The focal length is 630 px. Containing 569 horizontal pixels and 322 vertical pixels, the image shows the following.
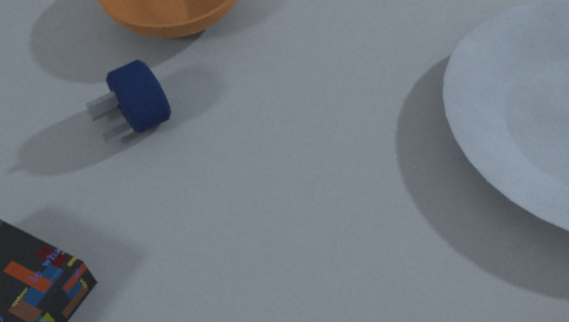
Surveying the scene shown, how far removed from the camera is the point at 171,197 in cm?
37.1

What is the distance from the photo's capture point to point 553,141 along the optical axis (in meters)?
0.373

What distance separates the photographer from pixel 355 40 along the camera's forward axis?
439mm

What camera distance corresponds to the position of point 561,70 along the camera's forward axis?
407 mm

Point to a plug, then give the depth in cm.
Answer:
(132, 100), 37.2 cm

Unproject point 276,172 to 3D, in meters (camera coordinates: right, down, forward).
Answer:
(-0.005, 0.007, 0.377)

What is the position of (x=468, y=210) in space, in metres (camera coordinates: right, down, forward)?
(0.105, 0.028, 0.354)

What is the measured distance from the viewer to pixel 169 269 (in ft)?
1.128

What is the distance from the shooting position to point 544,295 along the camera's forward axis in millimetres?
322

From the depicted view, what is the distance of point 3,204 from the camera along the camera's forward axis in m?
0.375

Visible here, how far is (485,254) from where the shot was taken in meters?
0.337
